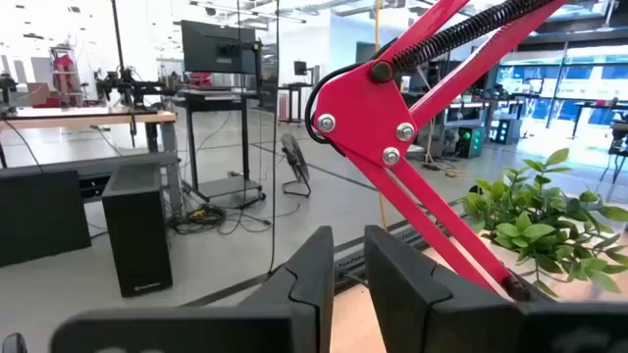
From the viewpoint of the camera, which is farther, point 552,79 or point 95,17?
point 552,79

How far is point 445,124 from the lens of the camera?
14.294 ft

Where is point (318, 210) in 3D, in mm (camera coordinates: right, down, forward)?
(15, 262, 2740)

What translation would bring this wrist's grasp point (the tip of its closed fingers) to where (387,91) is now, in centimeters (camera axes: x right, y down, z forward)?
(2.3, -6.1, 4.1)

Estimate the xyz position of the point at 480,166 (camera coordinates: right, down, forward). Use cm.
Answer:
(200.8, -16.8, 388.0)

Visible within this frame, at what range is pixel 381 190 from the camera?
0.17 m

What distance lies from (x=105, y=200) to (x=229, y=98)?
1.42 meters

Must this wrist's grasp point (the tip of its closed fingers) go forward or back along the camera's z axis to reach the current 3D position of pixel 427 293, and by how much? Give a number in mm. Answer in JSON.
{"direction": "back", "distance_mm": 49}

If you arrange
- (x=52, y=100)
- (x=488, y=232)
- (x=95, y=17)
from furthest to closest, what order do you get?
(x=95, y=17) > (x=52, y=100) > (x=488, y=232)

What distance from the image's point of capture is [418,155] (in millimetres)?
4438

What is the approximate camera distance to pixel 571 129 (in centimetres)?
417.1

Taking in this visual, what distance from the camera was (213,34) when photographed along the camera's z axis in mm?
2400

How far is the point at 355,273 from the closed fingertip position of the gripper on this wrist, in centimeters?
29.7

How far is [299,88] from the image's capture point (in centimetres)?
498.6

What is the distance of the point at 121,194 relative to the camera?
4.731ft

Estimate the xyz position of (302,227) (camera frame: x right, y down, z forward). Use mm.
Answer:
(-105, 363, 2400)

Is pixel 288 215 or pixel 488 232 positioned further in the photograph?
pixel 288 215

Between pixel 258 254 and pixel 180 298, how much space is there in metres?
0.55

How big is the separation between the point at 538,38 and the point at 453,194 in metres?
2.98

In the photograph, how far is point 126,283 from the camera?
1570 millimetres

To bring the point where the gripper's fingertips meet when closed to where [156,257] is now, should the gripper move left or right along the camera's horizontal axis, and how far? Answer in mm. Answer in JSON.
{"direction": "left", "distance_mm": 822}

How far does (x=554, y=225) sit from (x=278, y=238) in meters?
2.00

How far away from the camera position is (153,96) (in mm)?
2527

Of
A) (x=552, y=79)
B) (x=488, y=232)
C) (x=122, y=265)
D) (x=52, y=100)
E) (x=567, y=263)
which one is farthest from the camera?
(x=552, y=79)

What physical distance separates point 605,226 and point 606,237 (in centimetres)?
1.2

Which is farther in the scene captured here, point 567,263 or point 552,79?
point 552,79

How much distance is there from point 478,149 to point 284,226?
3229 millimetres
